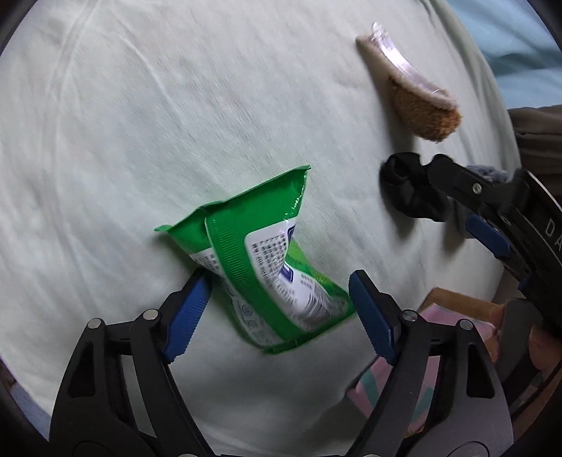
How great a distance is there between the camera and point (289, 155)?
0.105 meters

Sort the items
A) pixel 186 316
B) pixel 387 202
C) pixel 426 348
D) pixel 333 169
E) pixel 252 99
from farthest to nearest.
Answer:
pixel 387 202, pixel 333 169, pixel 252 99, pixel 186 316, pixel 426 348

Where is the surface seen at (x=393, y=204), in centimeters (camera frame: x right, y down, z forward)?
(8.0, -1.1, 13.7)

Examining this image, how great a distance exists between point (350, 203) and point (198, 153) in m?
0.086

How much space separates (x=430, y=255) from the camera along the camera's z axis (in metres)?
0.165

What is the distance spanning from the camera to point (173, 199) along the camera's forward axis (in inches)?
3.46

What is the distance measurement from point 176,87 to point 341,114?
92 millimetres

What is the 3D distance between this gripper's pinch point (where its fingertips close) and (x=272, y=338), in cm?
4.0

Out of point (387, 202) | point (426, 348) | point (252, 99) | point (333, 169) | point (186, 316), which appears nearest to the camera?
point (426, 348)

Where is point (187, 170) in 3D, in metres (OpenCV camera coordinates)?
(-0.042, -0.022, 0.089)

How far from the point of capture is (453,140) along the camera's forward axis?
0.559 ft

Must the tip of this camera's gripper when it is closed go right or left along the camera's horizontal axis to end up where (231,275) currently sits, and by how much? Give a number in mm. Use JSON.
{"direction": "left", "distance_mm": 20}

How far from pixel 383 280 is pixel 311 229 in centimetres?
7.6

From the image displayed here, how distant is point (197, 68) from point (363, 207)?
12.3 centimetres

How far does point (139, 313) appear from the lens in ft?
0.279

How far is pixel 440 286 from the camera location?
0.186m

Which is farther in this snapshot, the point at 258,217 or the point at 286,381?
the point at 286,381

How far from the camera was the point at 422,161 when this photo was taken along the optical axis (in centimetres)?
14.8

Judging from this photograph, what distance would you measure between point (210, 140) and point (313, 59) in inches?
3.17

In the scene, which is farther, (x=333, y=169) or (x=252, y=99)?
(x=333, y=169)

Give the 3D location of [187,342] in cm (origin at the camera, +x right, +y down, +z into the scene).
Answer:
(-3.8, 5.0, 7.1)

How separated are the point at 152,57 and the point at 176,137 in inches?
2.04

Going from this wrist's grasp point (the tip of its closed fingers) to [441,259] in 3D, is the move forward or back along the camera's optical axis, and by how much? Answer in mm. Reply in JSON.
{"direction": "forward", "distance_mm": 45}

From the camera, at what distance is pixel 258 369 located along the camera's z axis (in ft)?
0.380

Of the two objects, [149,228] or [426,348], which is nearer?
[426,348]

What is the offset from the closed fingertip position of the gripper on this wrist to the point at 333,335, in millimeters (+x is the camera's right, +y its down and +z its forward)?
(38, 47, 2)

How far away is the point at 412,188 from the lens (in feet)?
0.435
